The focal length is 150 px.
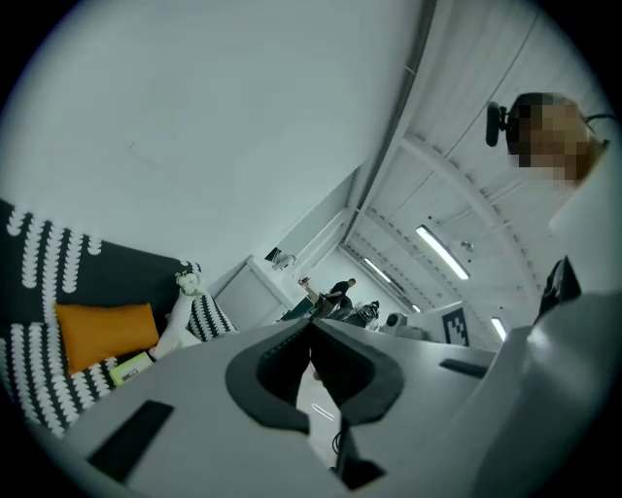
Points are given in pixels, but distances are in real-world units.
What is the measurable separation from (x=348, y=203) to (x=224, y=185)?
238.0cm

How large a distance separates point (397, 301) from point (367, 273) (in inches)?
50.37

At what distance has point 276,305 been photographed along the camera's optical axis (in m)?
0.971

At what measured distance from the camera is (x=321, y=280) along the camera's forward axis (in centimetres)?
420.3

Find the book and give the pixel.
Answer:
(131, 368)

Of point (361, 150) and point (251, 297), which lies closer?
point (251, 297)

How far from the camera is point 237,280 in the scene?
1.009 m

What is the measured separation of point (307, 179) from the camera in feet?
3.116

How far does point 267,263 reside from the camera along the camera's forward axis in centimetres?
131.6

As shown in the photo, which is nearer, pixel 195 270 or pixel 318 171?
pixel 195 270

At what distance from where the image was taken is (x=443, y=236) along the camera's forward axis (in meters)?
2.013

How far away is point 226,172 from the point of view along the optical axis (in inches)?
19.21

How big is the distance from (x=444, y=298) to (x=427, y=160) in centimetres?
350.8

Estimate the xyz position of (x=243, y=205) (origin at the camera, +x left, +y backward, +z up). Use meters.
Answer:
(0.333, -0.675, 0.213)

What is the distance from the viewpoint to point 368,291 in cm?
411.9

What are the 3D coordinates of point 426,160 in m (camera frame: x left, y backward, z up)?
(-1.342, -1.296, 1.021)

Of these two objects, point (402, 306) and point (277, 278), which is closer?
point (277, 278)

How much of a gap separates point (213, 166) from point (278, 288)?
0.814m
